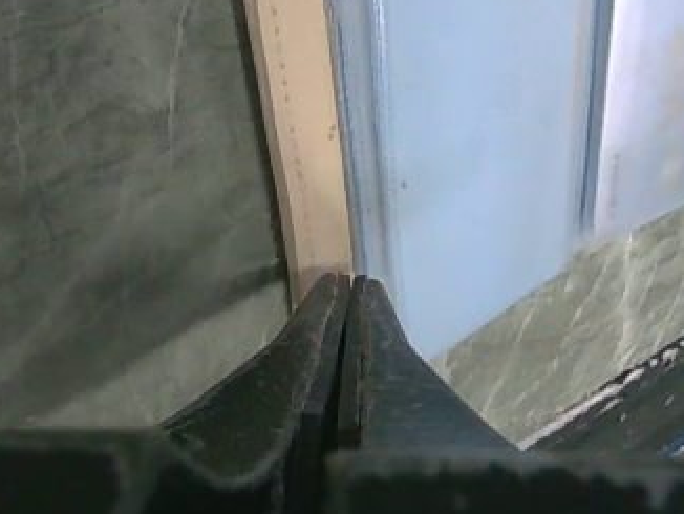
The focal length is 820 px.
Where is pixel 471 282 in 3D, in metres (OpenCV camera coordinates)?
(0.028, 0.005, 0.177)

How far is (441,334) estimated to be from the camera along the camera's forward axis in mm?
180

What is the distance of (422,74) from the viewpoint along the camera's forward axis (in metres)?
0.140

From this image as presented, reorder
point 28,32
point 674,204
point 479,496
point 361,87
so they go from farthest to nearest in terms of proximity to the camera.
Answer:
1. point 674,204
2. point 361,87
3. point 28,32
4. point 479,496

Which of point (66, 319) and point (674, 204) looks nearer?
point (66, 319)

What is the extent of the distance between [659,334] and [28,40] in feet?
0.772

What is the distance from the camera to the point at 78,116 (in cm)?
12.0

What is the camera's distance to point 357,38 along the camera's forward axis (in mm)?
129

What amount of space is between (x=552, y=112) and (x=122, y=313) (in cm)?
9.4

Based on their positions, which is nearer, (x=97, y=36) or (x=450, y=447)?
(x=450, y=447)

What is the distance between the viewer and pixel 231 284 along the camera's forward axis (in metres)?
0.153

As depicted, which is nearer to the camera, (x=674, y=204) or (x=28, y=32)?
(x=28, y=32)

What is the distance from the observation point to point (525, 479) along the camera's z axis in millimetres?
34

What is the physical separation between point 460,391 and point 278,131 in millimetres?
111

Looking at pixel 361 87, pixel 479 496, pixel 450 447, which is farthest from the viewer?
pixel 361 87

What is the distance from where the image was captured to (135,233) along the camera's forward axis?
0.135 metres

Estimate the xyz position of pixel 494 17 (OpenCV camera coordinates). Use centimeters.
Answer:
(2.7, -4.3, 14.4)

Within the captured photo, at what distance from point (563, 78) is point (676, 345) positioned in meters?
0.165

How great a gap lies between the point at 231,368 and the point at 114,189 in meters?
0.049

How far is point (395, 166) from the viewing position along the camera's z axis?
0.482 ft

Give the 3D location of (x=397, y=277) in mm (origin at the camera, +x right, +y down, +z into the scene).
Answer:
(11, 4, 162)

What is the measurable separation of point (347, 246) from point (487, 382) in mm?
88

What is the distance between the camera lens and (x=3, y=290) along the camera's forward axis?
0.126m
